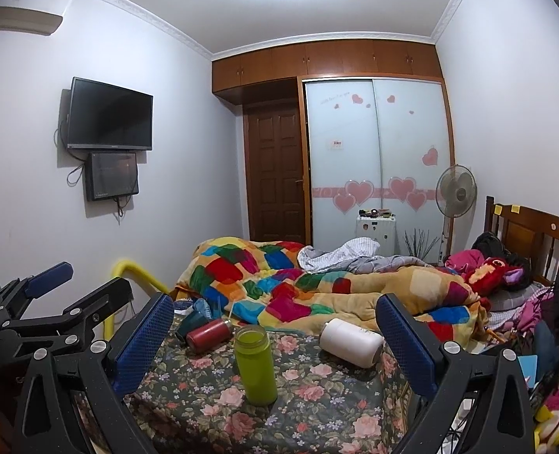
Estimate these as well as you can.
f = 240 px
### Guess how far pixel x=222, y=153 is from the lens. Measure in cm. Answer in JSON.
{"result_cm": 279}

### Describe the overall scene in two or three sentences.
A bedroom with pale walls is seen from between robot grippers, with a floral-patterned surface in front holding a green container, a red cylinder and a white cylinder. Behind it are rumpled, colorful patchwork bedding and a pile of clothes. Further back are a dark wooden door, white sliding panels decorated with pink hearts, a fan, and a screen mounted on the left wall.

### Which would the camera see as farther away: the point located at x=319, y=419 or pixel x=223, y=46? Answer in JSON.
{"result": "pixel x=223, y=46"}

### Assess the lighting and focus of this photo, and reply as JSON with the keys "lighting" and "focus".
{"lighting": "fairly even indoor light", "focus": "mostly sharp"}

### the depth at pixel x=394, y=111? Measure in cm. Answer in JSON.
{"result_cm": 200}

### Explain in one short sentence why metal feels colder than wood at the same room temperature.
Metal conducts heat away from your skin faster than wood does.

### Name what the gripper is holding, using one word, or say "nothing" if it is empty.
Nothing

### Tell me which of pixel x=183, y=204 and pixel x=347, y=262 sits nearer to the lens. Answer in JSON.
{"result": "pixel x=347, y=262"}

